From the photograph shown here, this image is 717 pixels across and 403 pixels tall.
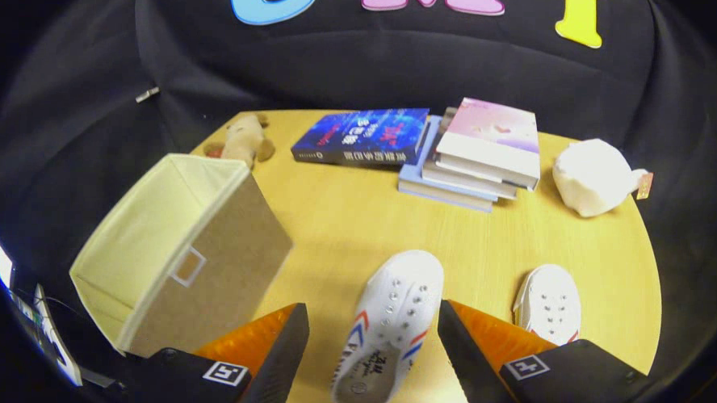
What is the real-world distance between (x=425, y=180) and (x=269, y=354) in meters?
0.380

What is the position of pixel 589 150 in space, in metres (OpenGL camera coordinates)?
(0.390, 0.101, -0.314)

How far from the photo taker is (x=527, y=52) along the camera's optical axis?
46.4cm

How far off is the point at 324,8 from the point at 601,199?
803 millimetres

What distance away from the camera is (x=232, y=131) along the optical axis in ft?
1.989

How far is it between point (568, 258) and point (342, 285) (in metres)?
0.338

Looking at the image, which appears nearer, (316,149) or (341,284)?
(341,284)

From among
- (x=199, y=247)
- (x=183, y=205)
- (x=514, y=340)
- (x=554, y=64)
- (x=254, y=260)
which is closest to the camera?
(x=514, y=340)

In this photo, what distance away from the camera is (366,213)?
1.418ft

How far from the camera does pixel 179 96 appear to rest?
855mm

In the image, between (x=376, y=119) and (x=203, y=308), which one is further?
(x=376, y=119)

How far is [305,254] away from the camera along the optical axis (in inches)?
15.11

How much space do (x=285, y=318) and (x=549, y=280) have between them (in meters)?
0.291

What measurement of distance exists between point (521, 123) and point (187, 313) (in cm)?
60.2

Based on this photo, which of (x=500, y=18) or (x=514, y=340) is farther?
(x=500, y=18)

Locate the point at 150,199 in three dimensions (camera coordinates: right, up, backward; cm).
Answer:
(-32.5, 0.3, -32.0)

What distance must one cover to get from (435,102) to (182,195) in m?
0.662

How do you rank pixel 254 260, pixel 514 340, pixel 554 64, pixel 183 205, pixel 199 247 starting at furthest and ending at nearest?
pixel 554 64, pixel 183 205, pixel 254 260, pixel 199 247, pixel 514 340

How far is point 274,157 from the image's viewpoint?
1.998 feet

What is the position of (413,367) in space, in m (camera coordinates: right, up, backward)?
(0.057, -0.213, -0.236)

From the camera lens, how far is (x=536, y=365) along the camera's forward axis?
2.23 inches

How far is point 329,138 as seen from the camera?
0.529 metres

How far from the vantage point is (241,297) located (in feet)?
0.955
